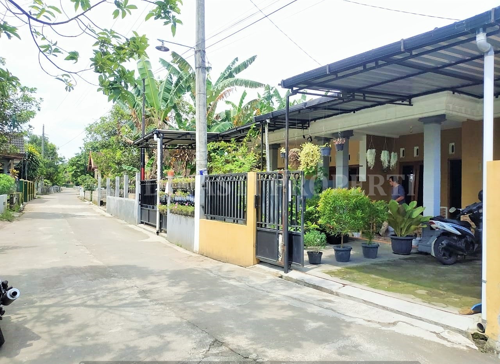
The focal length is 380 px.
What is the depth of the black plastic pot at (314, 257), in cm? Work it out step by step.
Endpoints: (307, 253), (322, 253)
True size: about 31.4 cm
Apparent size = 322 - 307 = 15 px
Distance from the camera = focal length * true size / apparent size = 380 * 31.4 / 15 = 795.5 cm
